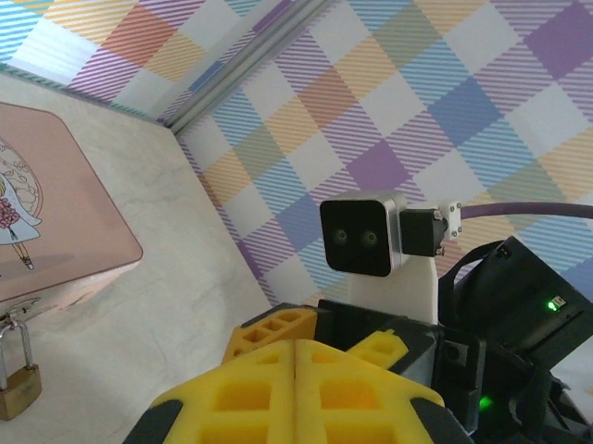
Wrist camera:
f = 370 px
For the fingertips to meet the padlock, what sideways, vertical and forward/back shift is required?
left by 7.8 inches, down by 5.9 inches and forward by 4.5 inches
